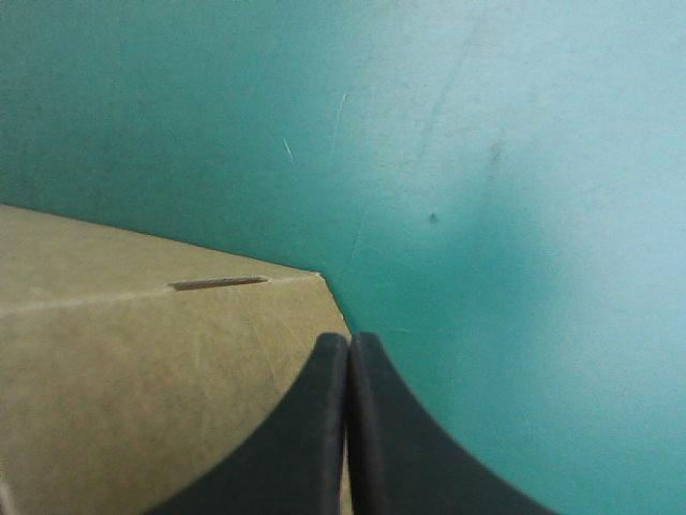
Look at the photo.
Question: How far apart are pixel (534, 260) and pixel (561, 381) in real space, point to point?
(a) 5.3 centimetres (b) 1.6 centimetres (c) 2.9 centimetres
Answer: a

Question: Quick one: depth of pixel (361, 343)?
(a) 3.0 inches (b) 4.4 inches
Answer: b

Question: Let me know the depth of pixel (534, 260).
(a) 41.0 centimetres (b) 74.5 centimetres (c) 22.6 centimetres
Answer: c

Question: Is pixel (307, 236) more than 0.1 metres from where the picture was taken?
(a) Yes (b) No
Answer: a

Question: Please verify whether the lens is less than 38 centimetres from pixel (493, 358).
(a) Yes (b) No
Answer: a

